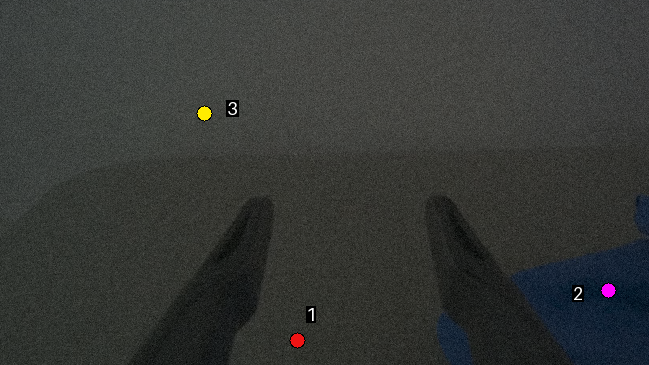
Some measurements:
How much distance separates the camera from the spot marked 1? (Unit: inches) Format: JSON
{"answer_in": 11.0}
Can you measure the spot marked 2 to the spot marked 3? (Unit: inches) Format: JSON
{"answer_in": 23.4}
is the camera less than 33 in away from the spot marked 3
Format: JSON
{"answer": true}
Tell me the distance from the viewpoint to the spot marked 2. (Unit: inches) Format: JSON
{"answer_in": 8.4}
